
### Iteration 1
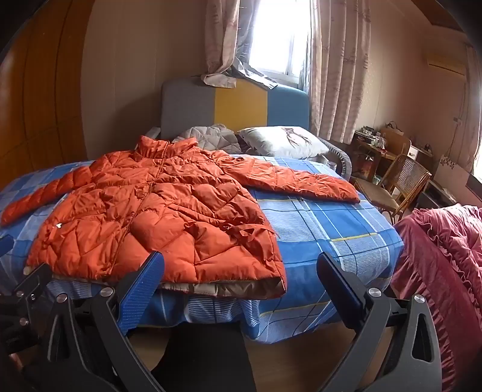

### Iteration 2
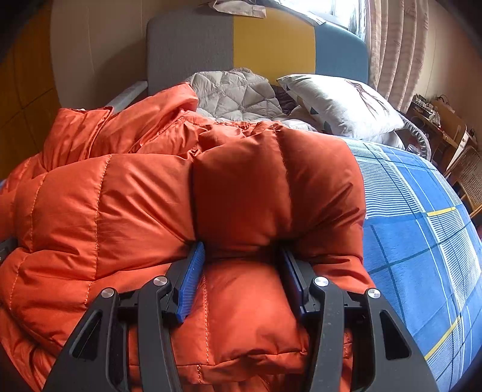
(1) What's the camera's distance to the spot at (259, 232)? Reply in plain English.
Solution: 0.113 metres, roughly.
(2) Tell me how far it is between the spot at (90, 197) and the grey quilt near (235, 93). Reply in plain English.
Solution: It's about 0.580 metres.
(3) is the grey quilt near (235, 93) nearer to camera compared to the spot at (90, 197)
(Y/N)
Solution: N
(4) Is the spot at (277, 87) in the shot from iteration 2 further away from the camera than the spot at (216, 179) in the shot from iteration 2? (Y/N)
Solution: Y
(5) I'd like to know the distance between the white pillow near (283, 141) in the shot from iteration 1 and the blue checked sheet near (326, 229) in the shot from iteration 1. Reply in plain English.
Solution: 0.704 metres or so.
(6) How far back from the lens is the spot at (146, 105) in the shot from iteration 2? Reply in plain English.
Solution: I'd estimate 0.172 metres.
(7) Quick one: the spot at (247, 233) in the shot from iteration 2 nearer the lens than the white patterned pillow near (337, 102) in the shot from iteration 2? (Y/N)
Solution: Y
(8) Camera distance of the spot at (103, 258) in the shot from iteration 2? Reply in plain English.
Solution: Roughly 0.091 metres.
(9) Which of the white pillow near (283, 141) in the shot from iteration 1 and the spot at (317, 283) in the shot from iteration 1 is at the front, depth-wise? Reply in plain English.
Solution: Should be the spot at (317, 283) in the shot from iteration 1.
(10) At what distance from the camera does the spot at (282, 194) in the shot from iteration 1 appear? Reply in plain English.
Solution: I'd estimate 0.502 metres.
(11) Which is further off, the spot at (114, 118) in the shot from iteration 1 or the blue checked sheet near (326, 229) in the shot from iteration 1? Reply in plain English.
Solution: That's the spot at (114, 118) in the shot from iteration 1.
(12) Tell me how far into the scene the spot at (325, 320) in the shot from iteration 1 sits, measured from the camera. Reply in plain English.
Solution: Estimated at 0.368 metres.
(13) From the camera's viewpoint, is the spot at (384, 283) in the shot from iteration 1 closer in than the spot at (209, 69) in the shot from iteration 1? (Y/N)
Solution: Y
